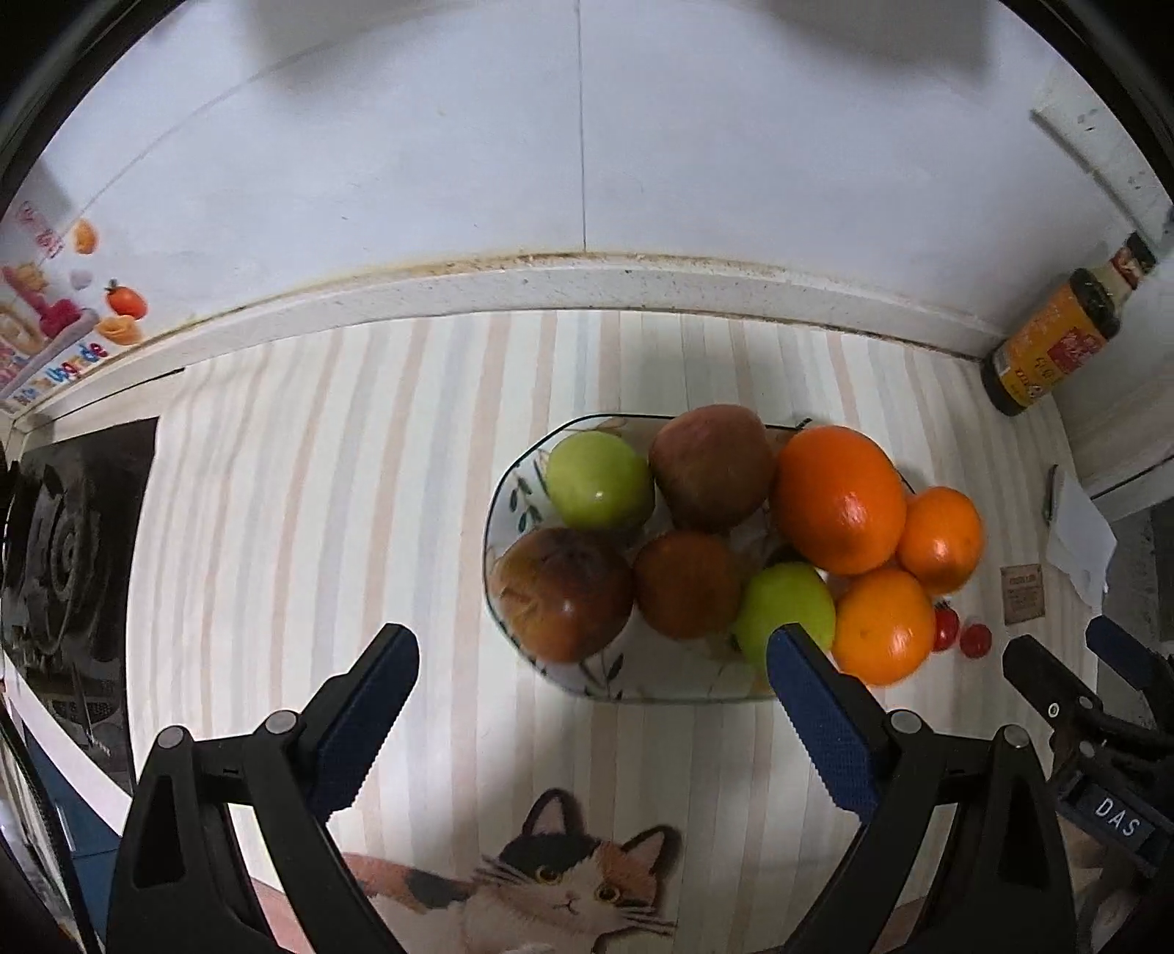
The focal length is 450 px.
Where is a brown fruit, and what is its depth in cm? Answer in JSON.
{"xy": [564, 588], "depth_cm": 18.7}
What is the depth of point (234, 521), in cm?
26.6
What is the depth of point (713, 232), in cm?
25.0
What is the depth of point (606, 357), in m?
0.299
